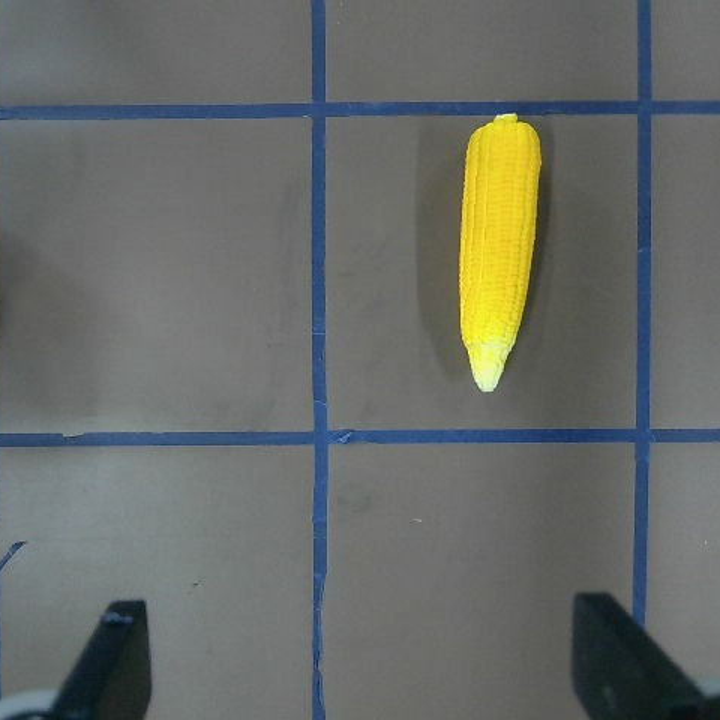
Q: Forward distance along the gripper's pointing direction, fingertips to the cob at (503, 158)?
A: 12.5 in ahead.
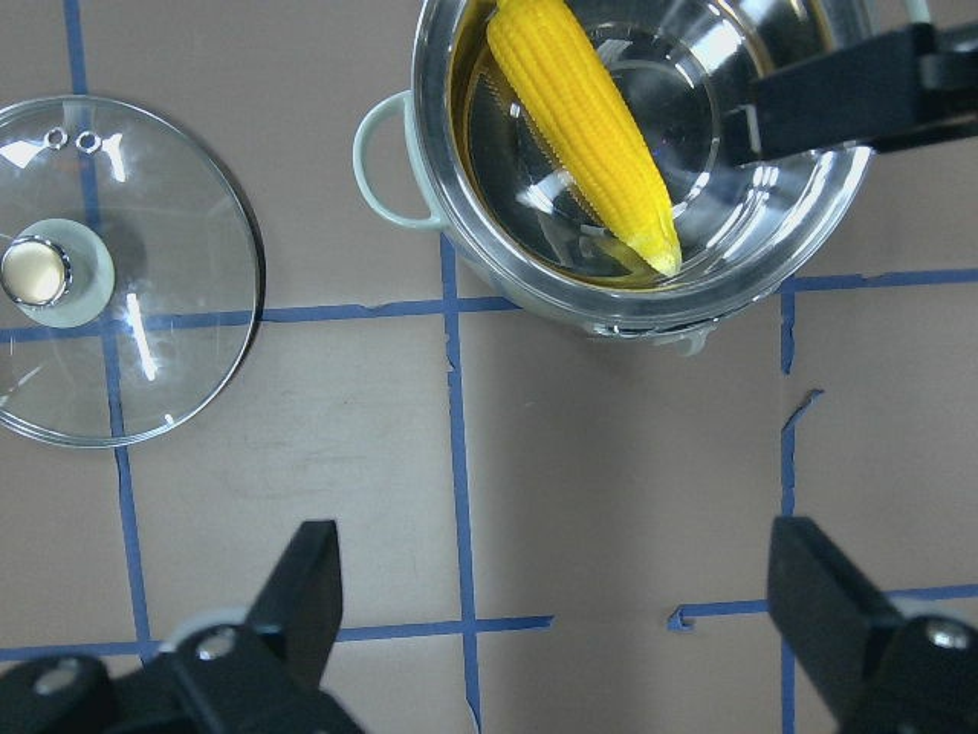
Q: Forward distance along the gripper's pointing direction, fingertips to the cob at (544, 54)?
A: 10.9 in ahead.
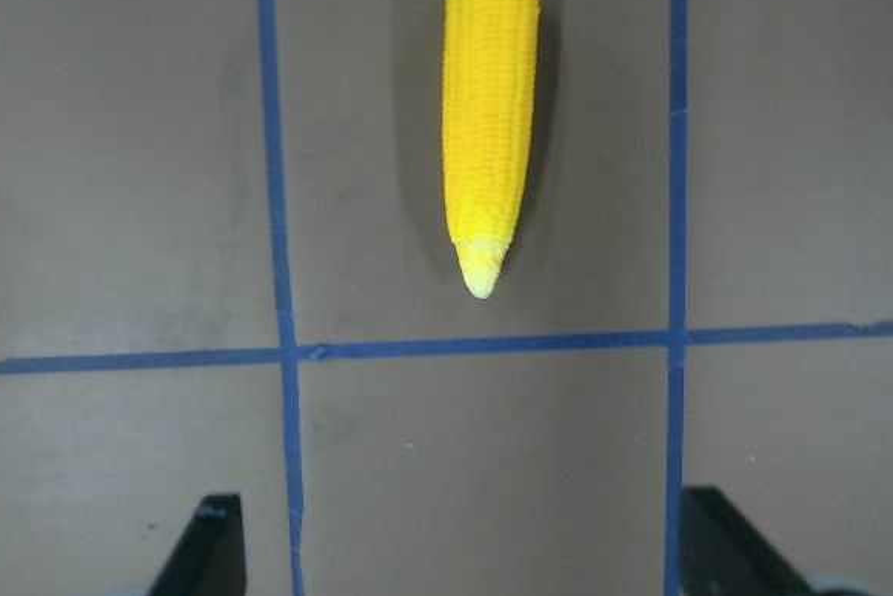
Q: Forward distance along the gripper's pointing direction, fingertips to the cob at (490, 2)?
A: 8.8 in ahead.
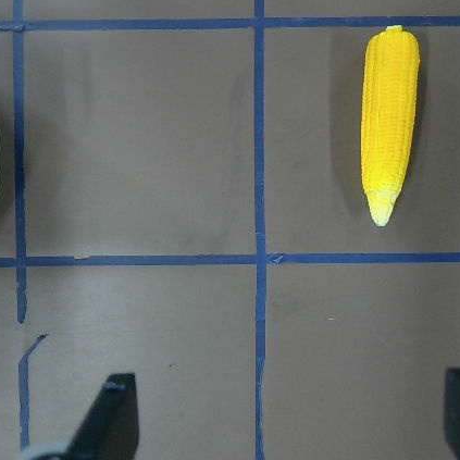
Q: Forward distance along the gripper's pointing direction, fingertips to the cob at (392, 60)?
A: 12.6 in ahead.
